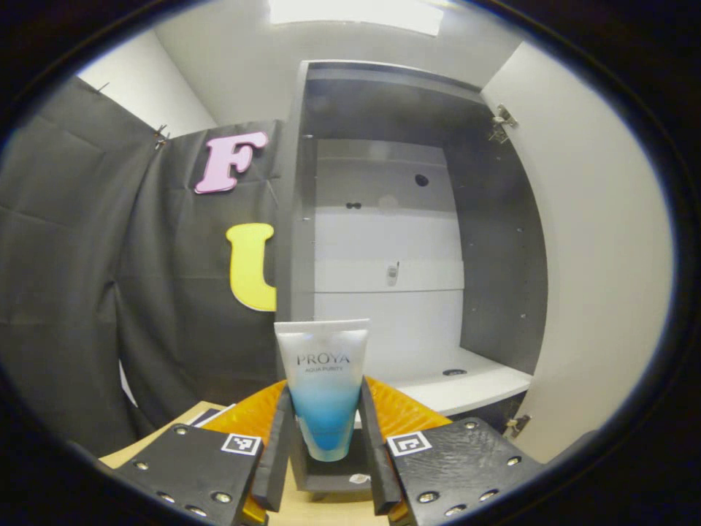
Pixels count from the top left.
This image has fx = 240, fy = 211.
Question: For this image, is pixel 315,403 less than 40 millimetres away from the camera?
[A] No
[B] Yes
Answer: A

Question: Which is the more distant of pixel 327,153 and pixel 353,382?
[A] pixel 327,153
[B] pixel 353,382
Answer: A

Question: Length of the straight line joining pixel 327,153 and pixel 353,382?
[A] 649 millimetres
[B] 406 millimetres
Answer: A

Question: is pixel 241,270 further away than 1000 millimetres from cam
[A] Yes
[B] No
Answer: B

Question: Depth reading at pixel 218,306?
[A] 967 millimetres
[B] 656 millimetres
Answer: B

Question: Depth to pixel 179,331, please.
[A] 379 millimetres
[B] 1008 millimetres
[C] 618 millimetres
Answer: C

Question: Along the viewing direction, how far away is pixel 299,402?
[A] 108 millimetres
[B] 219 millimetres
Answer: A

